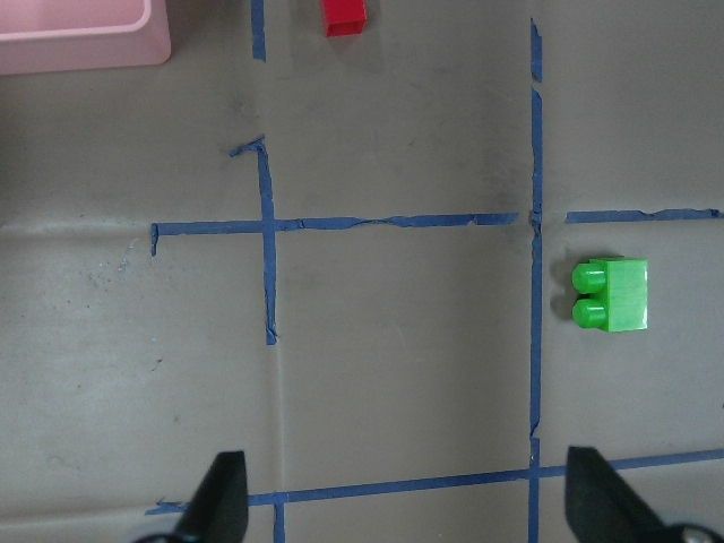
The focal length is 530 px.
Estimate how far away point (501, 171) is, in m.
0.463
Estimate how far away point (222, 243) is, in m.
0.437
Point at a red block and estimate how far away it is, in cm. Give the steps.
Position in the image: (345, 17)
Edge pixels: (324, 18), (367, 18)
Size in pixels = 367 - 324 = 43 px
Actual size ≈ 3.3 cm
Distance = focal length · actual size / size in pixels = 530 · 3.3 / 43 = 40.7 cm
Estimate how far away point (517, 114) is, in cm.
46.0
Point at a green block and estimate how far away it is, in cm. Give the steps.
Position in the image: (611, 294)
Edge pixels: (609, 258), (609, 332)
Size in pixels = 332 - 258 = 74 px
Actual size ≈ 6.4 cm
Distance = focal length · actual size / size in pixels = 530 · 6.4 / 74 = 45.8 cm
